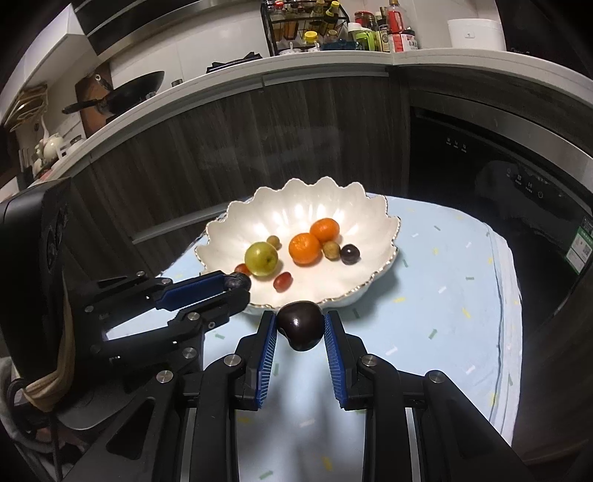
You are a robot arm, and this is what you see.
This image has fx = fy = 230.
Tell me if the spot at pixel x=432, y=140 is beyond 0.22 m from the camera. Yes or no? Yes.
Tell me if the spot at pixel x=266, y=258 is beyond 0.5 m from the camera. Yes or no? No.
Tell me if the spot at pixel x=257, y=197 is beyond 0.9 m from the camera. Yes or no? No.
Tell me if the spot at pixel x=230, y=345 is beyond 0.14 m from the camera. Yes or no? Yes.
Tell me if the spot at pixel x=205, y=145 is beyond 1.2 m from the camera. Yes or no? No.
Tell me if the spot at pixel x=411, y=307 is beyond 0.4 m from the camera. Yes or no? No.
